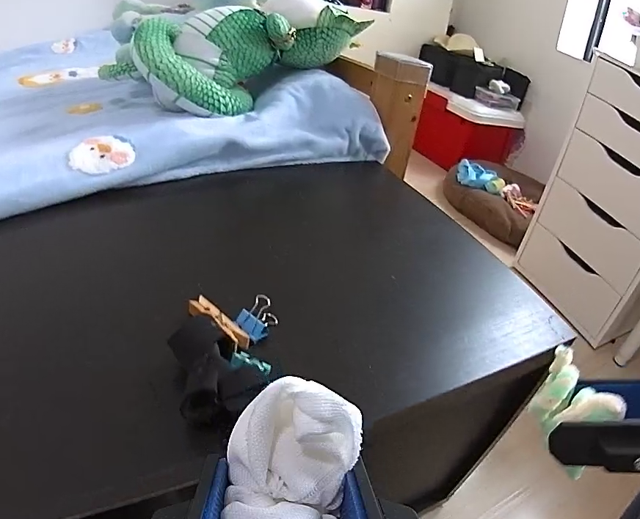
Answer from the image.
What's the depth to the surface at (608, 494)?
Roughly 66.7 centimeters
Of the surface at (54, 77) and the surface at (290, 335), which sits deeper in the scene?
The surface at (54, 77)
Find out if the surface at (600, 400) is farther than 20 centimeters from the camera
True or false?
False
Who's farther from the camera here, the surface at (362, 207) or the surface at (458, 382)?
The surface at (362, 207)
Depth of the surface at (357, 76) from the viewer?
Roughly 70.5 centimeters
